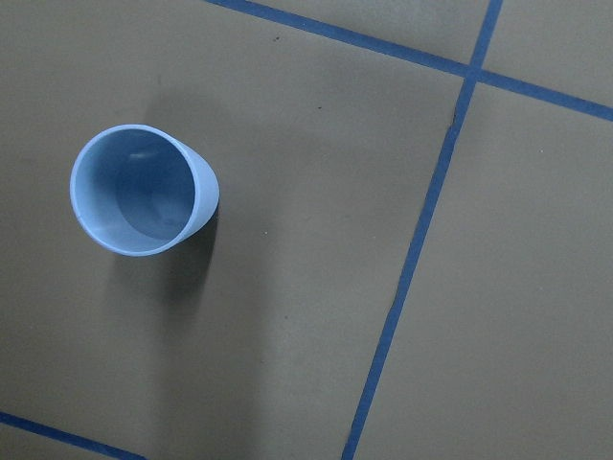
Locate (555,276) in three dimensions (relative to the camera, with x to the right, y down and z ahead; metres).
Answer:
(0.203, 0.039, 0.364)

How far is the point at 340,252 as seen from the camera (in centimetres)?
36.8

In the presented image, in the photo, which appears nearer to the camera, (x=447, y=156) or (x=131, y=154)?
(x=131, y=154)

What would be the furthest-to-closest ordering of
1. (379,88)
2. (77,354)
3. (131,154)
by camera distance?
(77,354) → (379,88) → (131,154)

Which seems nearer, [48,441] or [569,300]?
[569,300]

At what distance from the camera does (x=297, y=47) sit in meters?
0.355

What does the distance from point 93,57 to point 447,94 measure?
0.947 ft

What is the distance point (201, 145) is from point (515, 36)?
0.870 feet

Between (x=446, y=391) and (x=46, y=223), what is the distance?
0.367 metres

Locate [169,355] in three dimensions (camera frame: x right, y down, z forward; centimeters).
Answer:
(-11.9, 10.8, 37.9)

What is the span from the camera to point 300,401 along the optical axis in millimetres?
379

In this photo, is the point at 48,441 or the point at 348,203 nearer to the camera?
the point at 348,203

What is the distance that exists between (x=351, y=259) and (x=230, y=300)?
0.352 ft

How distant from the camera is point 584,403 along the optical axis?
372mm

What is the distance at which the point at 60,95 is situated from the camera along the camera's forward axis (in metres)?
0.364

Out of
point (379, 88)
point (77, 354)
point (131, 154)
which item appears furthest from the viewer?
point (77, 354)

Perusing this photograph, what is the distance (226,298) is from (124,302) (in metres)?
0.088

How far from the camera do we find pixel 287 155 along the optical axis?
0.362 m

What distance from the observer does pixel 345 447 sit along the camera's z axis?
382mm

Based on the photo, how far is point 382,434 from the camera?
1.246ft

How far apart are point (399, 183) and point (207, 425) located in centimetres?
26.5

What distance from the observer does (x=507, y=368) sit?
37.2 centimetres

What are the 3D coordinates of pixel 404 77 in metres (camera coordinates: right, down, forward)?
(0.078, -0.121, 0.354)
